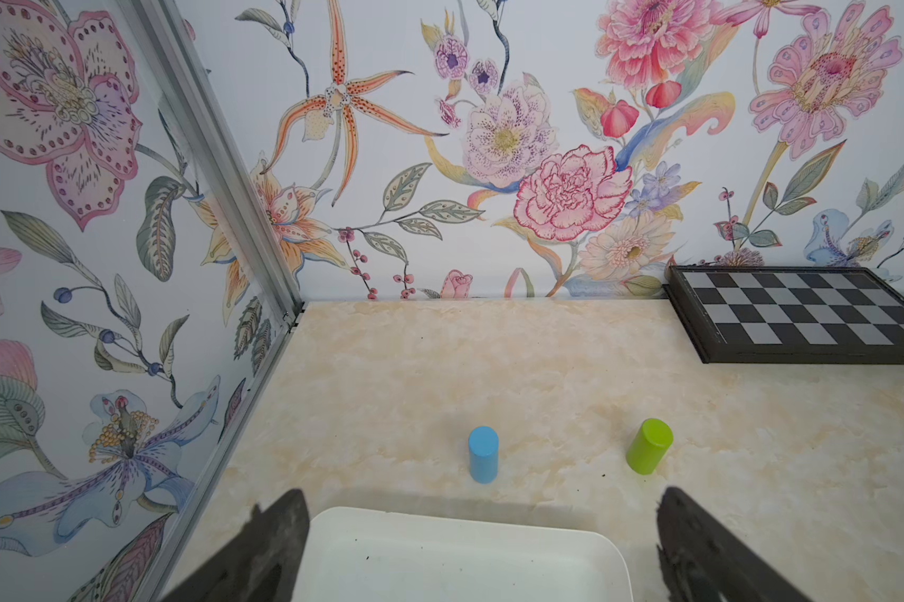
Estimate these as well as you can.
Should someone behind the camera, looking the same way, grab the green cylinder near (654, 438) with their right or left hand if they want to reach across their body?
Left

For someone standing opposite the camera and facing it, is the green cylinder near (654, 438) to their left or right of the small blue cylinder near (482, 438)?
Left

